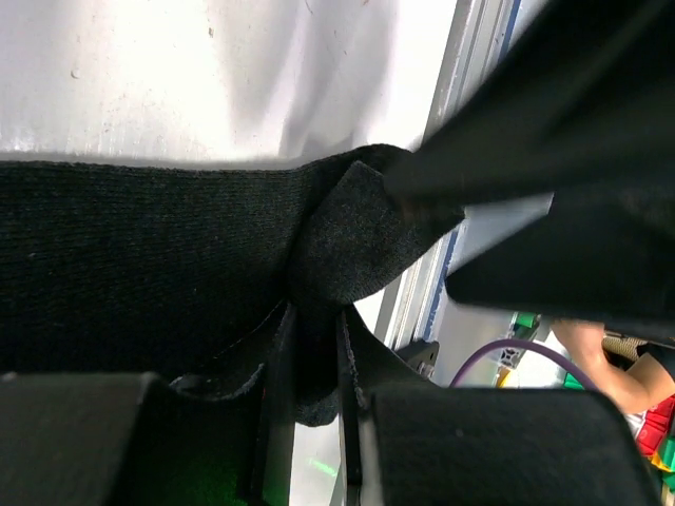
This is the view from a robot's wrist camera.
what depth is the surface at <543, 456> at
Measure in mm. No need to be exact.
30 millimetres
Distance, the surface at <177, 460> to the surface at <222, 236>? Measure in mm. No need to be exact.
74 millimetres
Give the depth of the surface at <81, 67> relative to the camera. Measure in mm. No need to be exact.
79 millimetres
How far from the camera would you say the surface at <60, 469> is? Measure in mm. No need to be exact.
30 millimetres
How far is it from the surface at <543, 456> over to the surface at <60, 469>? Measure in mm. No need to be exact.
36 millimetres
